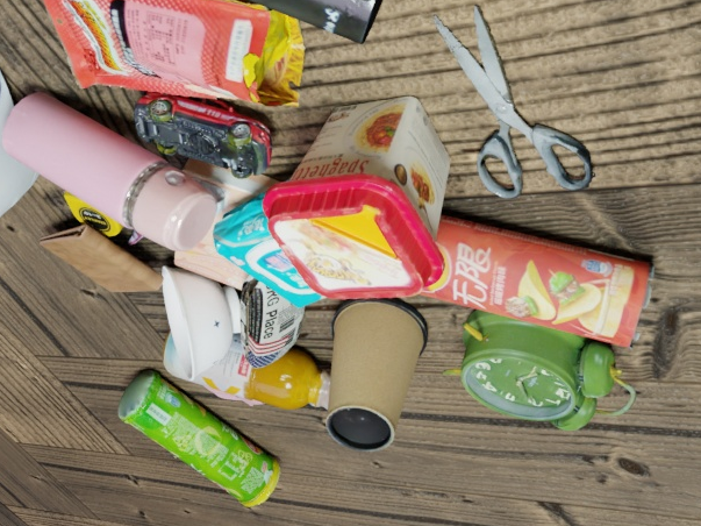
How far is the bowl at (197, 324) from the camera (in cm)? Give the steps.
Edge pixels: (192, 273), (197, 382)
Actual span across the view ≈ 11.0 cm
Apparent span = √((197 - 192)² + (382 - 273)²) = 109 px
Focal length ≈ 1070 px
Depth = focal length × actual span / apparent span = 1070 × 11.0 / 109 = 108.0 cm
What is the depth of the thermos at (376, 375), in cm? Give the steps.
Edge pixels: (381, 299), (371, 451)
Actual span across the view ≈ 14.0 cm
Apparent span = √((381 - 371)² + (451 - 299)²) = 152 px
Depth = focal length × actual span / apparent span = 1070 × 14.0 / 152 = 98.6 cm
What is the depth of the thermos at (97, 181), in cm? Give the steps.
Edge pixels: (10, 111), (210, 233)
Actual span across the view ≈ 20.0 cm
Apparent span = √((210 - 10)² + (233 - 111)²) = 234 px
Depth = focal length × actual span / apparent span = 1070 × 20.0 / 234 = 91.5 cm
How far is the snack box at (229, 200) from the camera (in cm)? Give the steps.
Edge pixels: (229, 170), (202, 276)
Actual span across the view ≈ 10.1 cm
Apparent span = √((229 - 202)² + (276 - 170)²) = 109 px
Depth = focal length × actual span / apparent span = 1070 × 10.1 / 109 = 99.1 cm
